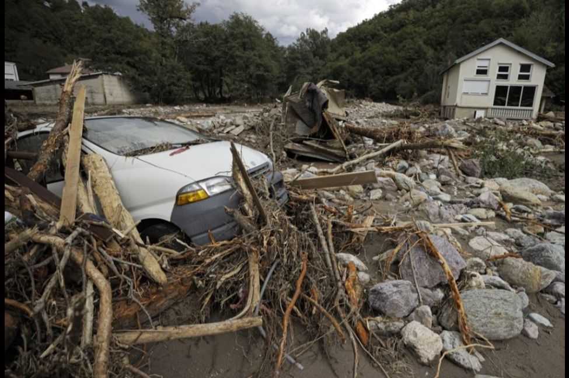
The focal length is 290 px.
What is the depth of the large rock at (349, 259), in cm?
322.1
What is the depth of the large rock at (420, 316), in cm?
264.3
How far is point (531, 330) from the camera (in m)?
2.613
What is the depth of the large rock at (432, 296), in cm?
282.2
